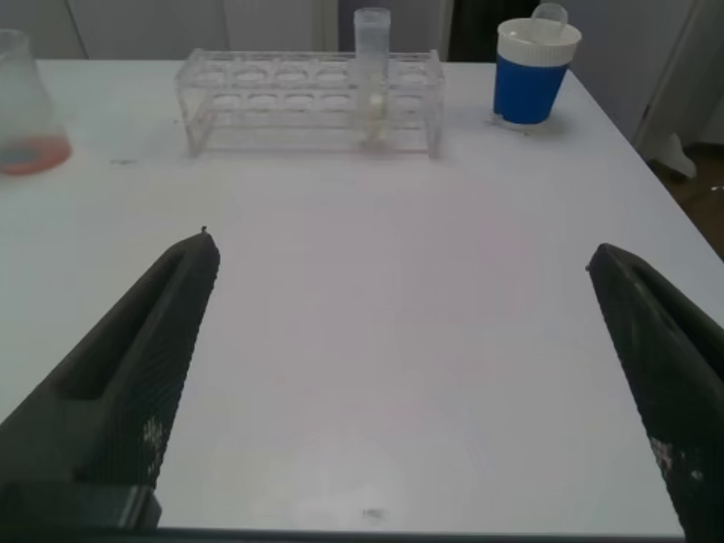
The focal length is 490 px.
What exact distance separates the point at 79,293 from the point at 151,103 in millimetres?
301

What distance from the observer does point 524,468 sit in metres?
0.249

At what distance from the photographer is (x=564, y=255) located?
0.367 metres

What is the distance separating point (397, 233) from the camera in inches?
15.17

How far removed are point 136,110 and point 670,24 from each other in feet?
4.793

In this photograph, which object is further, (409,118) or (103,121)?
(103,121)

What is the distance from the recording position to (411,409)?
274mm

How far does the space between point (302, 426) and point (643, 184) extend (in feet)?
1.211

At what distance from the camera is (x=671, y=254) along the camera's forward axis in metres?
0.367

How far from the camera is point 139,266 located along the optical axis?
359 mm

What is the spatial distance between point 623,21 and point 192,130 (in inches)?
55.33

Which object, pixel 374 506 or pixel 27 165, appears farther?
pixel 27 165

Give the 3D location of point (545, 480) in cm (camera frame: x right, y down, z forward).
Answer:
(9.3, 10.6, 24.5)

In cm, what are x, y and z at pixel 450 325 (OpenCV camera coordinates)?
(5.7, 3.5, 31.8)

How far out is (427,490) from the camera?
24.1cm

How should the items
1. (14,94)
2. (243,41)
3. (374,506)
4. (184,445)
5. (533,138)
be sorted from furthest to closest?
1. (243,41)
2. (533,138)
3. (14,94)
4. (184,445)
5. (374,506)

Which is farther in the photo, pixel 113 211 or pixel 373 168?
pixel 373 168

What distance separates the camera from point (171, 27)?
1291 mm

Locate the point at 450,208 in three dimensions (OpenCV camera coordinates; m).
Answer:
(0.074, -0.052, 0.409)

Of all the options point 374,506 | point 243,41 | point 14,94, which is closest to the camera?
point 374,506

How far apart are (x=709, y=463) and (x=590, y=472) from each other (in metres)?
0.195

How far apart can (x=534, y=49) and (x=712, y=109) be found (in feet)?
5.625

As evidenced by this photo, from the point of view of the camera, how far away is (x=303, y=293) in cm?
33.8
